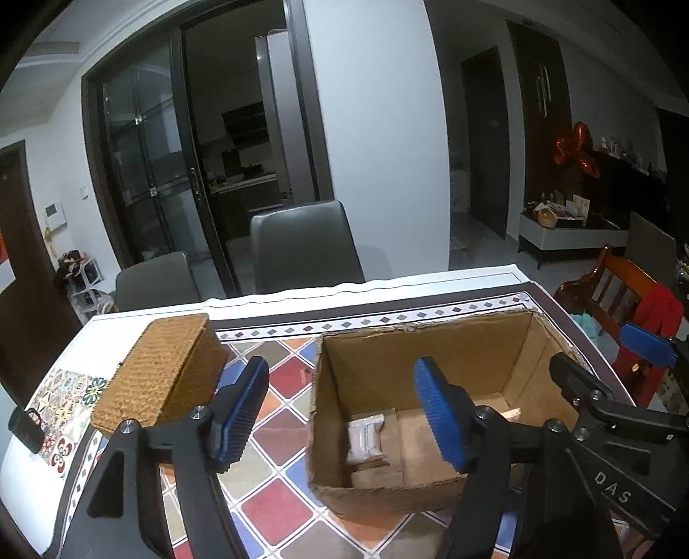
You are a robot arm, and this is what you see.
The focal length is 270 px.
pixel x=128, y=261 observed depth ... 1.44 m
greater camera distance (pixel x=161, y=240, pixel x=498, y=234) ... pixel x=498, y=234
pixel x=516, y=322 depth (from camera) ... 0.23 m
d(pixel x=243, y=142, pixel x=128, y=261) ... 2.33 m
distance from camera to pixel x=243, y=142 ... 2.94 m
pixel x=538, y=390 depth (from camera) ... 0.22 m
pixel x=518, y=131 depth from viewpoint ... 1.65 m
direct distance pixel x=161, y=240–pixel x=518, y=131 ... 3.01 m
